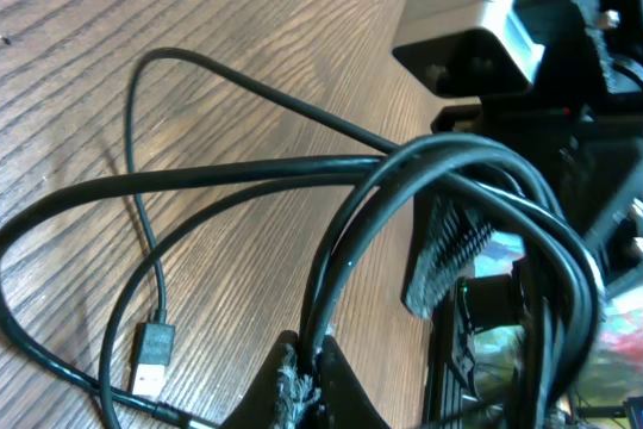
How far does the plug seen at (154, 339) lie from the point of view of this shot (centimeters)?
approximately 18 cm
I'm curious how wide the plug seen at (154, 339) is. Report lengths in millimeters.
approximately 16 mm
